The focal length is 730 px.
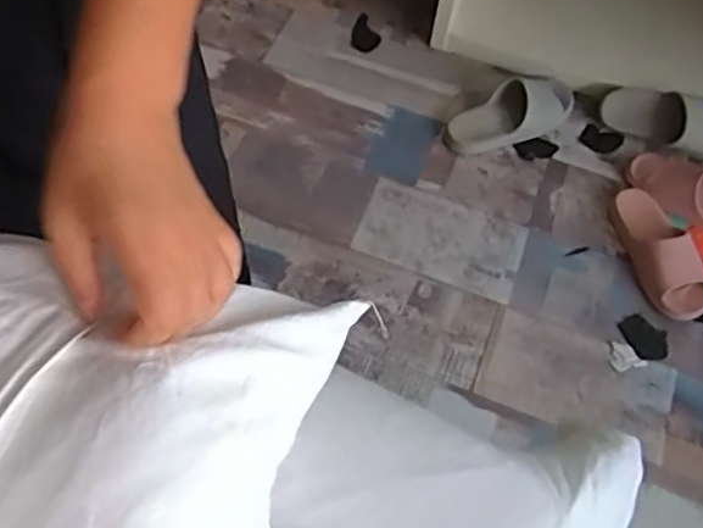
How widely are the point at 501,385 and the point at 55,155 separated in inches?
34.09

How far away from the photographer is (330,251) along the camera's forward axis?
46.81 inches

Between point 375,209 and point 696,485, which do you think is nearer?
point 696,485

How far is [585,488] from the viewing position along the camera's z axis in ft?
1.933

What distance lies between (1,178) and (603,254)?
3.140ft

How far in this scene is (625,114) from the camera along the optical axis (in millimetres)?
1324

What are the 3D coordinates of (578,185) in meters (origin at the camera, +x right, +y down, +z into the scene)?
(0.394, -0.136, 1.282)

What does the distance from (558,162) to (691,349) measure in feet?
1.259

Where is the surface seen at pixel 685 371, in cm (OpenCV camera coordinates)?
(51.2, 16.5, 113.4)

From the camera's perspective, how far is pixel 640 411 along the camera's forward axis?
3.595ft

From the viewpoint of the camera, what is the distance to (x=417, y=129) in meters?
1.321

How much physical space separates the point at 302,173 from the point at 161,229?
0.887m

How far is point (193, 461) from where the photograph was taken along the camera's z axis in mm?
369

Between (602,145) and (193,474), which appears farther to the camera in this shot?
(602,145)

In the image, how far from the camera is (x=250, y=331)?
42.9cm

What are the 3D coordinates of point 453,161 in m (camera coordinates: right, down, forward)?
(0.180, -0.181, 1.295)

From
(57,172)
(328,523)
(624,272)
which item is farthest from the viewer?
(624,272)

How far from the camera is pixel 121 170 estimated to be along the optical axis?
0.359m

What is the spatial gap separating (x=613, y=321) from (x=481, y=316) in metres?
0.208

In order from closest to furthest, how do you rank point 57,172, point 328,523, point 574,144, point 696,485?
point 57,172 → point 328,523 → point 696,485 → point 574,144

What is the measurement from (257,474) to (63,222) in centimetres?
18.2

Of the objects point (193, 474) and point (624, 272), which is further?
point (624, 272)

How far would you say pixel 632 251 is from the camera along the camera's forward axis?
1.210 meters
